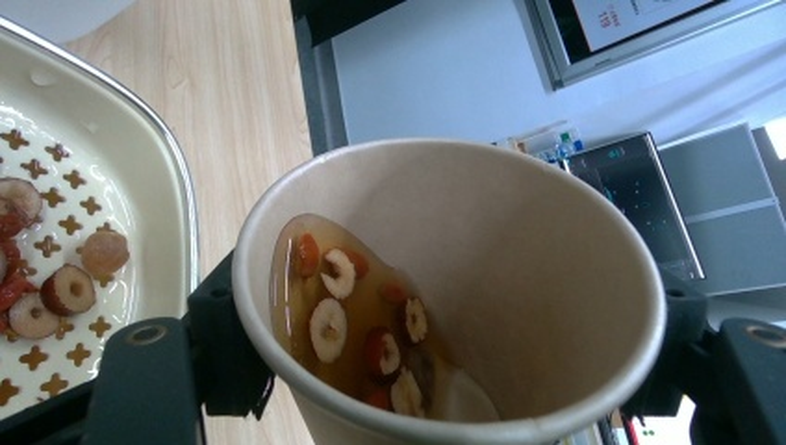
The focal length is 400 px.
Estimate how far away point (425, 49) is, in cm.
156.2
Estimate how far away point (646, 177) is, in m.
1.559
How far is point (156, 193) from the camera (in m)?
0.164
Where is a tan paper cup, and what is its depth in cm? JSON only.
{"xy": [521, 254], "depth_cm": 10.5}
